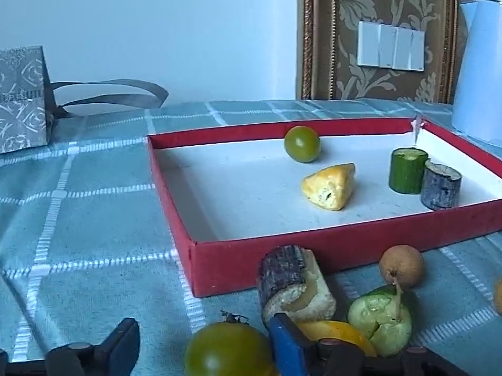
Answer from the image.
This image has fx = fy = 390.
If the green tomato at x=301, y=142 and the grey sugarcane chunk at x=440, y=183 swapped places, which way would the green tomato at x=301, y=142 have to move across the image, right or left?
right
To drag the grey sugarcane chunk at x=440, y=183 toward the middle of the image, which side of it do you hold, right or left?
left
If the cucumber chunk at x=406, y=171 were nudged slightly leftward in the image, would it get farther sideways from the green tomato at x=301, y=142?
no
